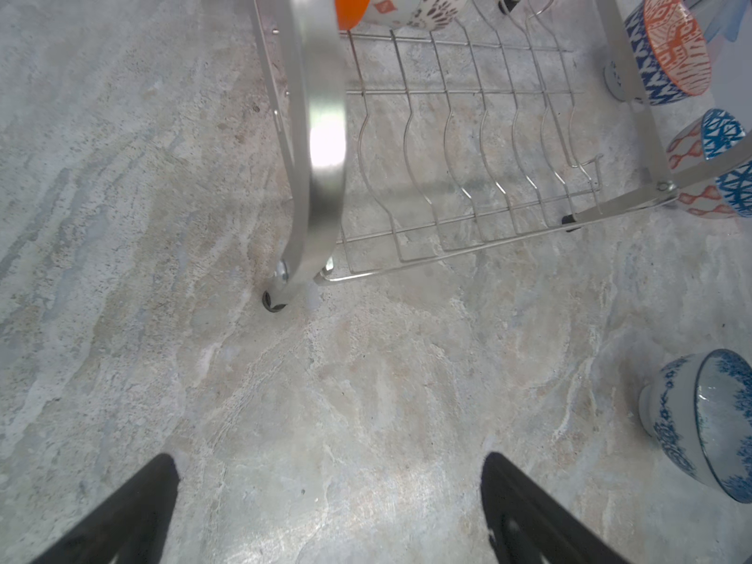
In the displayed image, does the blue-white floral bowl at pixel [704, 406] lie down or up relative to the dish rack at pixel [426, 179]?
Down
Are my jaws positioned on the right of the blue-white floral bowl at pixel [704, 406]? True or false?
False
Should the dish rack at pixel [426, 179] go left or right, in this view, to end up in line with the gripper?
Left
